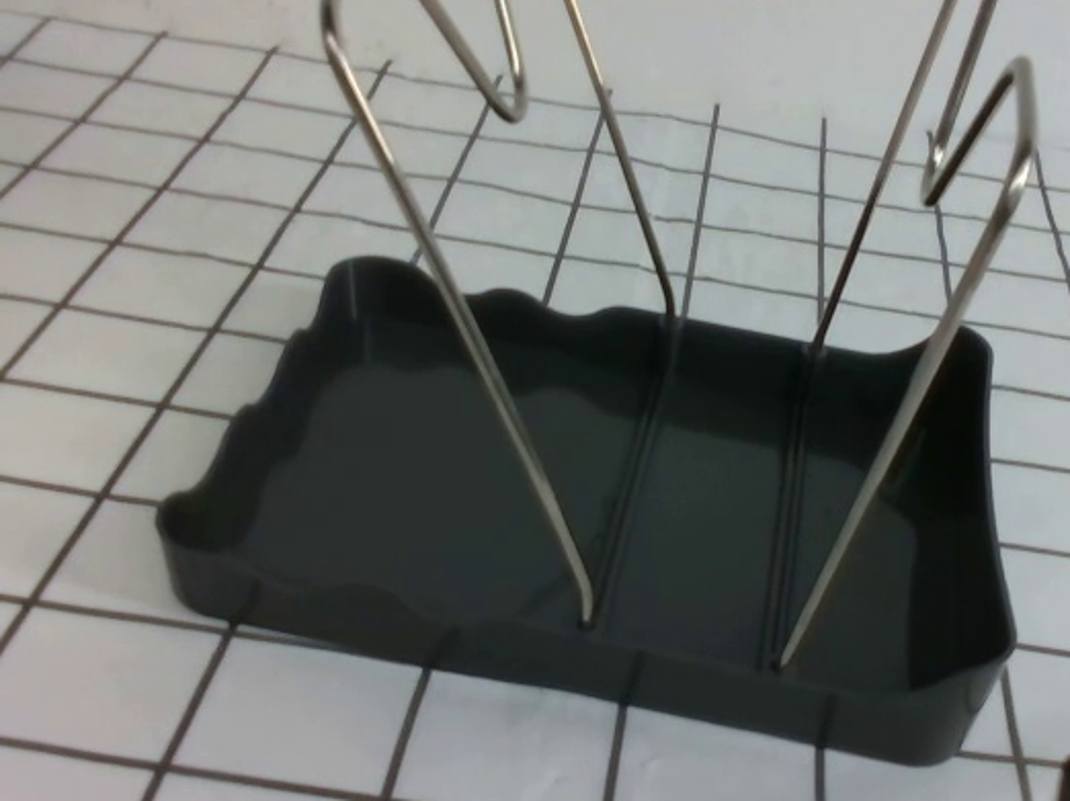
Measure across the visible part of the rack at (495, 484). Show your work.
Real size ~ 22.9 cm
Opposite edges: (289, 347), (987, 378)
Apparent size = sqrt((987 - 289)**2 + (378 - 347)**2) = 699 px
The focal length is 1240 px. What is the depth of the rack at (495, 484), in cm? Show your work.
Depth = focal length * real size / apparent size = 1240 * 22.9 / 699 = 40.6 cm
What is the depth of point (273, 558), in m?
0.348
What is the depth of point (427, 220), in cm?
48.5
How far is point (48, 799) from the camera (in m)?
0.285
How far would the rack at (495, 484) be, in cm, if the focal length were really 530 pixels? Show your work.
Depth = focal length * real size / apparent size = 530 * 22.9 / 699 = 17.4 cm
